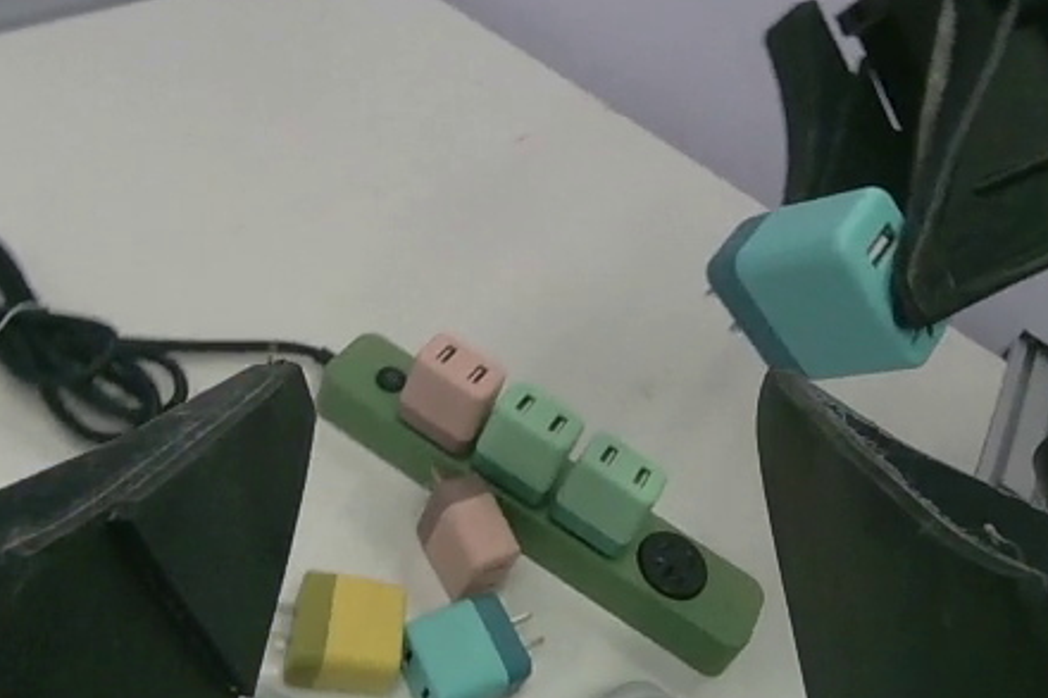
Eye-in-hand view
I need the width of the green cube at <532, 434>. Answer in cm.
A grasp on the green cube at <532, 434> requires a jaw opening of about 4.0 centimetres.

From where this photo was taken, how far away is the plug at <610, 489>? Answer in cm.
Relative to the camera, the plug at <610, 489> sits at a depth of 42.0 centimetres.

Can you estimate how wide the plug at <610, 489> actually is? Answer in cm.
To grasp the plug at <610, 489>, the gripper must open about 4.3 centimetres.

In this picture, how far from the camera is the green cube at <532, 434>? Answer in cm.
Measured from the camera, the green cube at <532, 434> is 42.5 centimetres away.

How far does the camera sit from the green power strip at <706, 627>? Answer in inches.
The depth of the green power strip at <706, 627> is 17.1 inches.

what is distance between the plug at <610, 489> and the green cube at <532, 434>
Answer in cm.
Measured point to point, the plug at <610, 489> and the green cube at <532, 434> are 4.3 centimetres apart.

